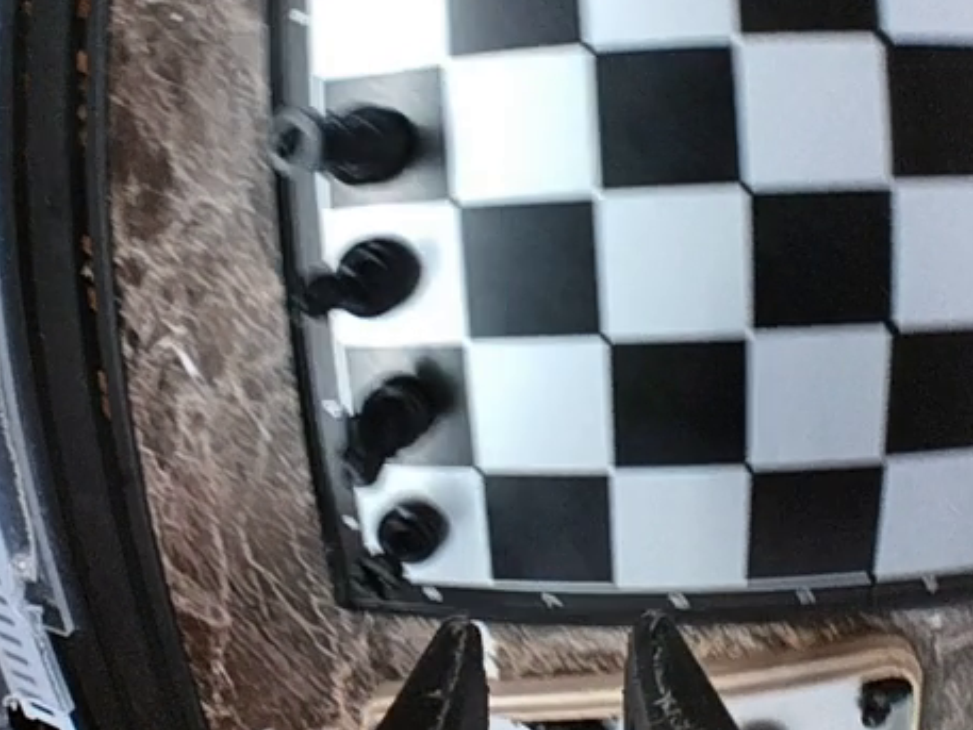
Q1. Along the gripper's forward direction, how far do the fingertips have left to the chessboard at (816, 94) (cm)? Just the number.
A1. 8.5

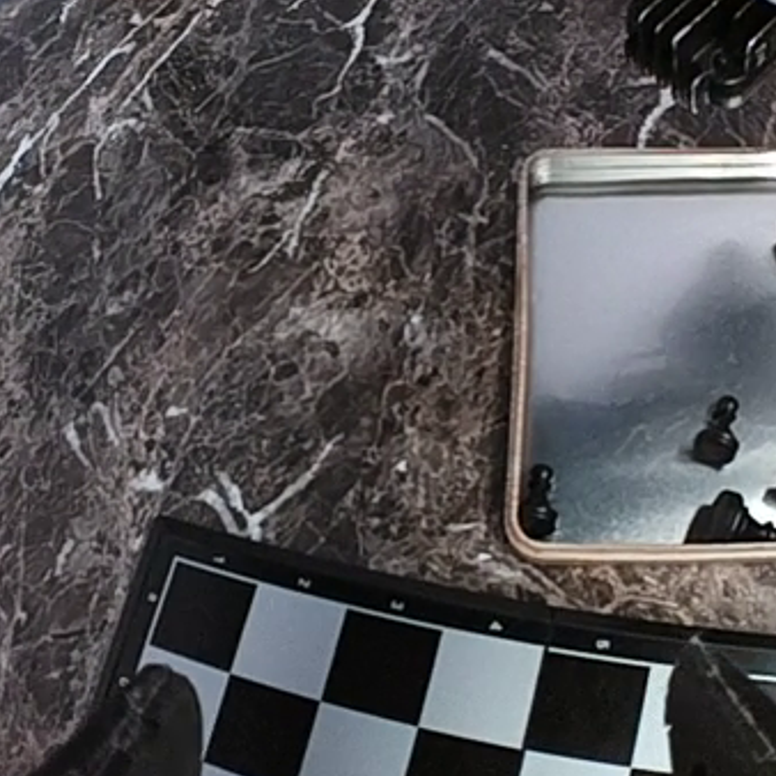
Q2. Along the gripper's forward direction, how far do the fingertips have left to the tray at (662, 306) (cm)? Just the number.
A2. 20.2

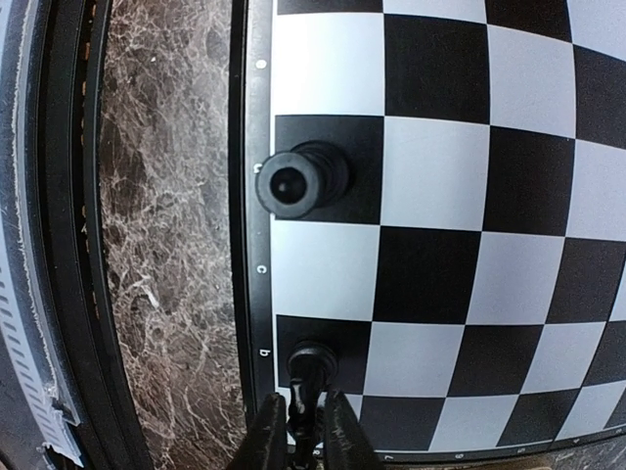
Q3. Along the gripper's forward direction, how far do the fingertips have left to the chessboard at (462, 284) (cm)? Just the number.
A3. 1.8

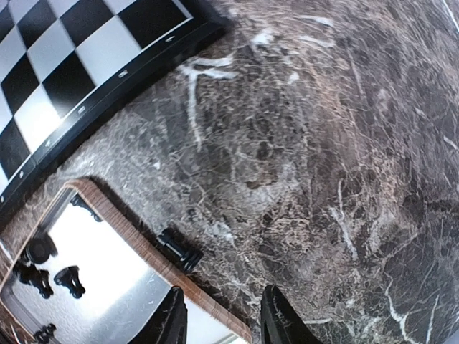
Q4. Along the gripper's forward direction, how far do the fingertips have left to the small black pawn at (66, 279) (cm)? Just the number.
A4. 3.1

